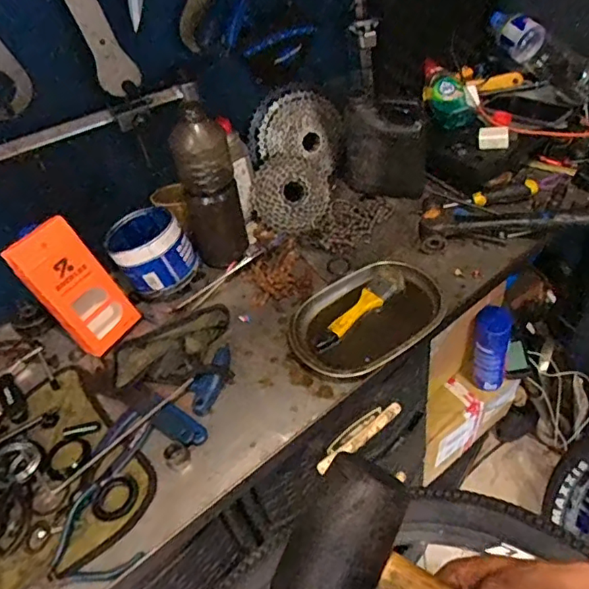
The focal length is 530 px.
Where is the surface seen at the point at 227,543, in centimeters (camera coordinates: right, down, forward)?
(-7.8, 30.2, 71.6)

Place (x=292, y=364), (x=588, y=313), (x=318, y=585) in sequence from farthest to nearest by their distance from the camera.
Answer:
(x=588, y=313)
(x=292, y=364)
(x=318, y=585)

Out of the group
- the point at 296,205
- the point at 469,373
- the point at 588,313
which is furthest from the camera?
the point at 588,313

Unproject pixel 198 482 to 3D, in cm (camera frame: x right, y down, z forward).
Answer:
(-10.1, 20.1, 63.2)

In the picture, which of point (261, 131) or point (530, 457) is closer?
point (261, 131)

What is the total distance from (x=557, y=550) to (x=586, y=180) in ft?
1.874

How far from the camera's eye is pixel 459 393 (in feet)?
3.591

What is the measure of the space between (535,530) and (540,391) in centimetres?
59.6

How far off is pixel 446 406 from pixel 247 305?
1.748 feet

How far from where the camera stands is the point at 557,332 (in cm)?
127.5

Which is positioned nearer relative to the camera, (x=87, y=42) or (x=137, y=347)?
(x=87, y=42)

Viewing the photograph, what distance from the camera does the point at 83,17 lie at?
0.604m

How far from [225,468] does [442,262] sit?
407 millimetres

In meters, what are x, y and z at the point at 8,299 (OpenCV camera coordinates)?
(-0.382, 0.001, 0.776)

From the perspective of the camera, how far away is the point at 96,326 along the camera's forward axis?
751mm

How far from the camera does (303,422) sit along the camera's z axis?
25.94 inches

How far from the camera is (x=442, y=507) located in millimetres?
727

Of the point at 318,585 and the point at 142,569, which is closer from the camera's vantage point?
the point at 318,585

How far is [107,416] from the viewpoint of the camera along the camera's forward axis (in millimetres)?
707

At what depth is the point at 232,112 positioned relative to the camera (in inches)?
31.59

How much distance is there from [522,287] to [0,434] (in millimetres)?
1078

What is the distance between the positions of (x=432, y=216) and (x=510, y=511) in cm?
41.9

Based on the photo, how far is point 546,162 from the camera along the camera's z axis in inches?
35.03
